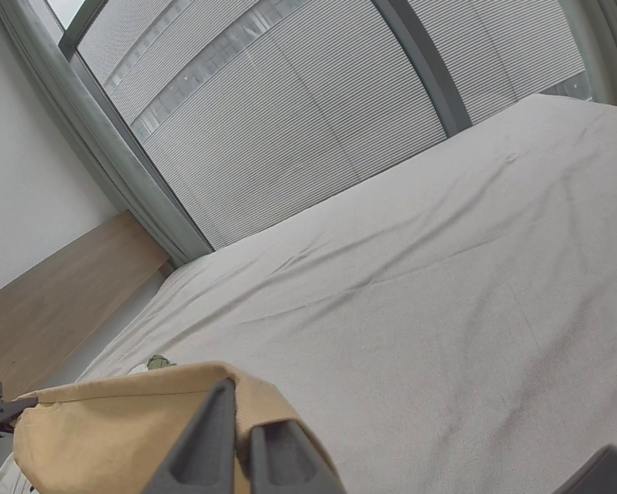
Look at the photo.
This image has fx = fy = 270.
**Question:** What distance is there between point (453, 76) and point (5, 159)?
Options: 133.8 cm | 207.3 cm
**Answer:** 207.3 cm

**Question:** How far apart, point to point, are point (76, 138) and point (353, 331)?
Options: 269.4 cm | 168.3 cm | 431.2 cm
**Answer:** 168.3 cm

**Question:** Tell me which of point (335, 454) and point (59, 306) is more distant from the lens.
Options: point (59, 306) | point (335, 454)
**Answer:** point (59, 306)

